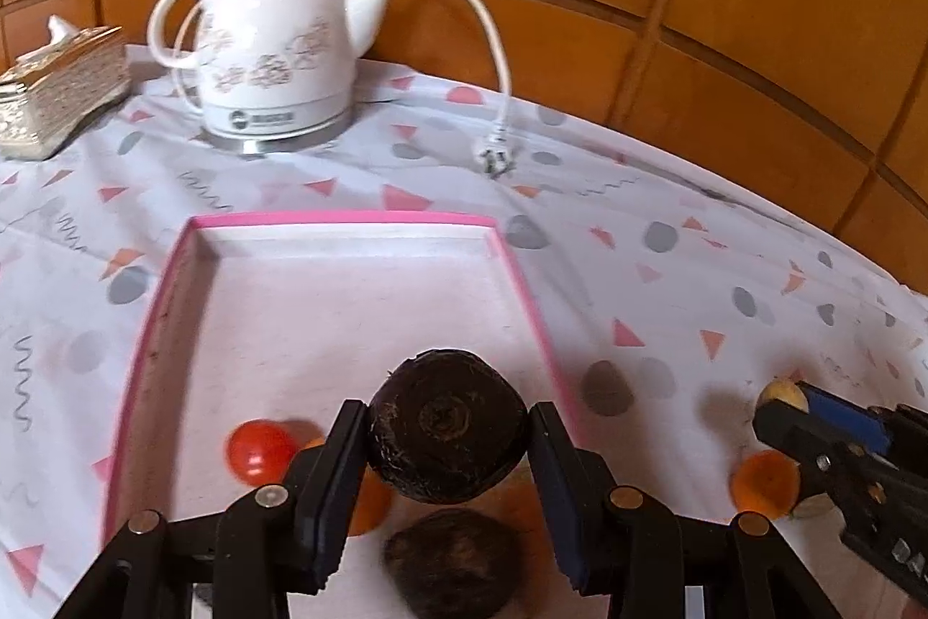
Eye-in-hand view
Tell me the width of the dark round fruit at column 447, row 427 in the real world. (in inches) About 1.6 inches.
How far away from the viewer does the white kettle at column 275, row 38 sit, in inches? About 11.0 inches.
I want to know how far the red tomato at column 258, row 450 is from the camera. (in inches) About 5.9 inches.
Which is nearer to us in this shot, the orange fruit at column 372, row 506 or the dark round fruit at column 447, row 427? The dark round fruit.
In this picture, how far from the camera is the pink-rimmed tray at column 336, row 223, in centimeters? About 24.9 centimeters.
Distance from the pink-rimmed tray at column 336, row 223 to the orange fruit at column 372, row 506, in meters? About 0.162 meters.
